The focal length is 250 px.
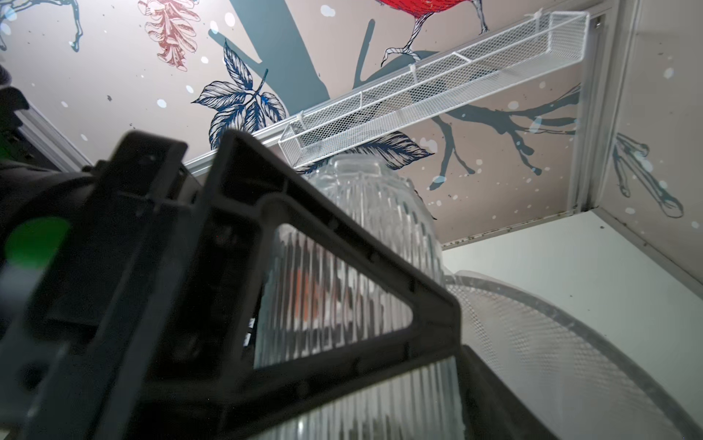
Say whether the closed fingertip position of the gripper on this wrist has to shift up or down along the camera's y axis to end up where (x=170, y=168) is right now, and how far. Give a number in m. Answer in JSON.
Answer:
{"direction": "up", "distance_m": 0.062}

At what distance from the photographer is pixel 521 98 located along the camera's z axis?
467mm

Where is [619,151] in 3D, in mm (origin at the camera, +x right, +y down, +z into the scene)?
(498, -114, 459)

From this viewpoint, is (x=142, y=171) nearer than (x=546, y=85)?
Yes

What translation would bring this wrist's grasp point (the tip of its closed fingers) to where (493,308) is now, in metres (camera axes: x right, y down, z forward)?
(0.111, 0.017, 0.101)

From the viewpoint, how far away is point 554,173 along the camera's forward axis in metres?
0.546

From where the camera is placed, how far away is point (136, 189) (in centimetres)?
6.1

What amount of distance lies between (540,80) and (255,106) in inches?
21.12

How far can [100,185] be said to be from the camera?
0.195 ft

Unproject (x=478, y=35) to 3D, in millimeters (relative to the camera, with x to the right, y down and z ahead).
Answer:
(212, -286, 416)

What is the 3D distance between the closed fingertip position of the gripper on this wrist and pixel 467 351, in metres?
0.041

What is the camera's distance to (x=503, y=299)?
18.7 centimetres

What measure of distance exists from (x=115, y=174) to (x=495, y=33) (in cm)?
51.3

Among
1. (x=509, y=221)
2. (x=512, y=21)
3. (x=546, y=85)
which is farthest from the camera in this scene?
(x=509, y=221)

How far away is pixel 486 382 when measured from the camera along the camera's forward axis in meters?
0.068

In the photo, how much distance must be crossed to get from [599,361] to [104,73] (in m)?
0.766

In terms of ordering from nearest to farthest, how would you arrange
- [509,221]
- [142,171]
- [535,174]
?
[142,171]
[535,174]
[509,221]

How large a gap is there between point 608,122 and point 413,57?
37.7 centimetres

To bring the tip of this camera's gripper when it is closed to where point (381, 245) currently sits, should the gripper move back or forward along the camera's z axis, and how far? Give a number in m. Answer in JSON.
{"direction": "back", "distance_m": 0.023}

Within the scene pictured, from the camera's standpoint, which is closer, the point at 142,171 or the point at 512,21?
the point at 142,171

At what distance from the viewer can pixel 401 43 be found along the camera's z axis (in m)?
0.425

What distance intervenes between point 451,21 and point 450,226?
0.404 metres

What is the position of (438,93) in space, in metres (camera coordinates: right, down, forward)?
(0.146, -0.197, 0.423)

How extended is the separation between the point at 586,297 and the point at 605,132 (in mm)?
293

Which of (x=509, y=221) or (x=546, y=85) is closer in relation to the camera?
(x=546, y=85)

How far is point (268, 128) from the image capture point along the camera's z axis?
18.79 inches

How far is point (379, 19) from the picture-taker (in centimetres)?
40.8
